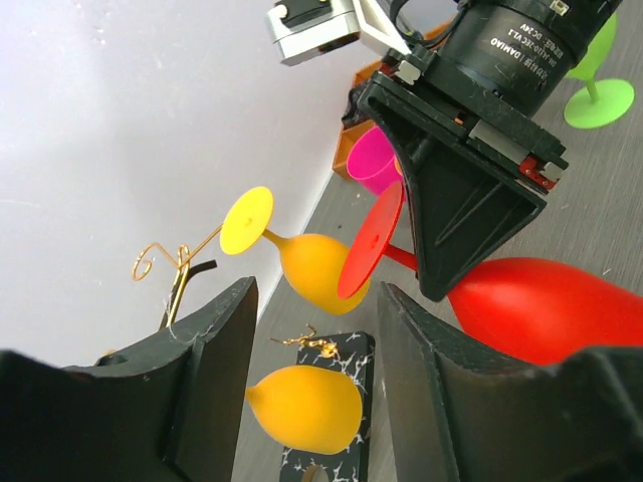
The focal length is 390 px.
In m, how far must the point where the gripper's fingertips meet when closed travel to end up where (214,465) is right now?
0.071

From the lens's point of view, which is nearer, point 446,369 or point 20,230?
point 446,369

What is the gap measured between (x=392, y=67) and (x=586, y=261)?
0.370 meters

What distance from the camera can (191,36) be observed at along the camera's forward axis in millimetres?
644

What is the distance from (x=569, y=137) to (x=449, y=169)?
417mm

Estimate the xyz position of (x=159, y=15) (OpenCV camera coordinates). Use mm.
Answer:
(-254, -356, 610)

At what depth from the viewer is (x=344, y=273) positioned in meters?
0.239

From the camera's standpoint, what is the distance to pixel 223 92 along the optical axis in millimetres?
692

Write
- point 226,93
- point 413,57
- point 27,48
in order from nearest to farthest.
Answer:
1. point 413,57
2. point 27,48
3. point 226,93

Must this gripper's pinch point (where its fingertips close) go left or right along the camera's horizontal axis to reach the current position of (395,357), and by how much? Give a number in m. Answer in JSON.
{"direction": "right", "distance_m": 0.023}

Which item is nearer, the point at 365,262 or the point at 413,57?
the point at 413,57

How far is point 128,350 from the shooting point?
81 mm

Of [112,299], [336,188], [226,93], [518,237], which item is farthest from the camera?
[336,188]

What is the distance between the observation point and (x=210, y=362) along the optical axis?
88mm

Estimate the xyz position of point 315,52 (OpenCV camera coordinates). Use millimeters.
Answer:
(-3, -92, 189)

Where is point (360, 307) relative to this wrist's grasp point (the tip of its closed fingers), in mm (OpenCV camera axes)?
(62, 85, 469)

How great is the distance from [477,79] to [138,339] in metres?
0.669

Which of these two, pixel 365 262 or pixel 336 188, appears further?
pixel 336 188

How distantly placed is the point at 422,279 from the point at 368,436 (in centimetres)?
36.8

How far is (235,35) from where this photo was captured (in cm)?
68.8

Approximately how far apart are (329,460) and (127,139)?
0.555m

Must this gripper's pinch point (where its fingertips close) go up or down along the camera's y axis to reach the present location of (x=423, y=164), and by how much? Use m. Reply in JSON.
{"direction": "up", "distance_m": 0.055}

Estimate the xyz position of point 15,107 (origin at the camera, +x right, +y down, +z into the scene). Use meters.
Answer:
(-0.412, -0.182, 0.525)

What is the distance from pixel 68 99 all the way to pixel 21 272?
256 millimetres

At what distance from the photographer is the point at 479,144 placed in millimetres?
176

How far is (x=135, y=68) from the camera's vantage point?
0.603 metres

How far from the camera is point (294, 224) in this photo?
2.702 feet
